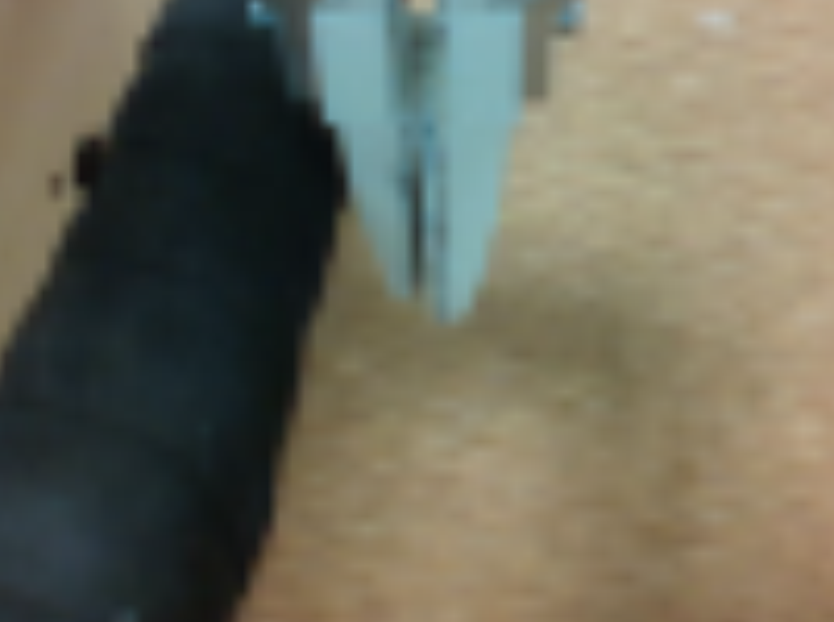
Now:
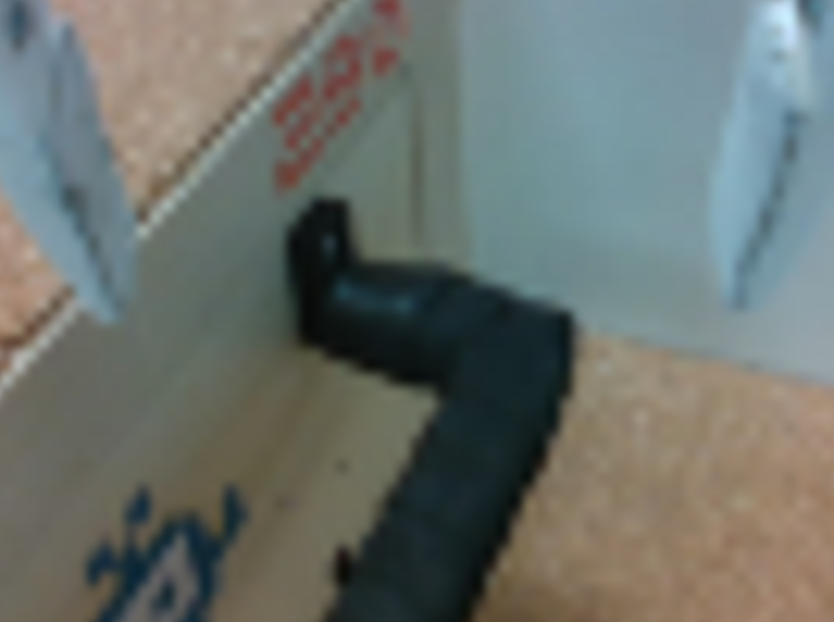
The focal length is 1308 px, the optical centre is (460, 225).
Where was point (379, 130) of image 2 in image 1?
out of view
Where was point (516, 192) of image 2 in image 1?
out of view
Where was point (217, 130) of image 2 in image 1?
out of view
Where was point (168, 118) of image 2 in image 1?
out of view
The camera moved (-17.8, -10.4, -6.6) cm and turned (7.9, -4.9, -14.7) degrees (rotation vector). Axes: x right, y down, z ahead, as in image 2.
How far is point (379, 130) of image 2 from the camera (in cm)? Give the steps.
In image 1: out of view, so can't triangulate
Estimated depth ≈ 37.9 cm
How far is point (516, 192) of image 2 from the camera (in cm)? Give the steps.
In image 1: out of view, so can't triangulate
Estimated depth ≈ 54.5 cm
